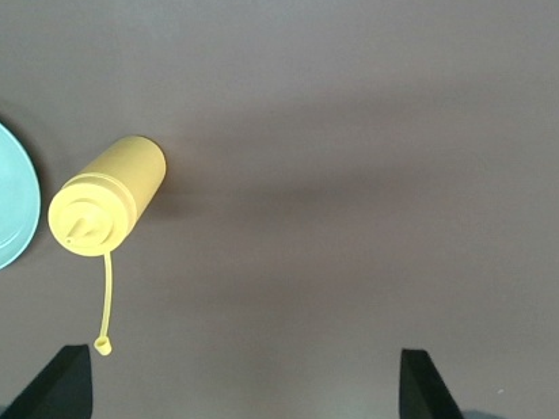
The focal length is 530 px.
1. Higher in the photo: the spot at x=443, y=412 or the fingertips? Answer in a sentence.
In the photo, the fingertips appear higher than the spot at x=443, y=412.
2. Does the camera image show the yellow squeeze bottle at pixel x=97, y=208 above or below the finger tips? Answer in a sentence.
The yellow squeeze bottle at pixel x=97, y=208 appears above the finger tips in the camera image.
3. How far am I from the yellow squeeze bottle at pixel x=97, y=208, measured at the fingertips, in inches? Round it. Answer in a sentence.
The yellow squeeze bottle at pixel x=97, y=208 lies roughly 11 in from the fingertips.
